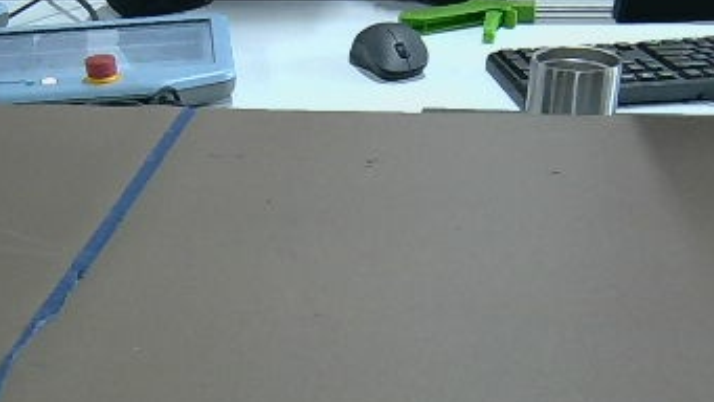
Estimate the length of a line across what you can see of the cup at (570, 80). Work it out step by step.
Actual size: about 5.6 cm
Edges: (528, 80), (618, 80)
Size in pixels = 618 - 528 = 90 px
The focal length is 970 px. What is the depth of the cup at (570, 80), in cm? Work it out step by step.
Distance from the camera = focal length * actual size / size in pixels = 970 * 5.6 / 90 = 60.4 cm
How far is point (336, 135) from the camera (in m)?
0.59
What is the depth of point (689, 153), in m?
0.54
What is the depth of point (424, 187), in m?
0.52
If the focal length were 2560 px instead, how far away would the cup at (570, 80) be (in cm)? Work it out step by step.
Distance from the camera = focal length * actual size / size in pixels = 2560 * 5.6 / 90 = 159.3 cm
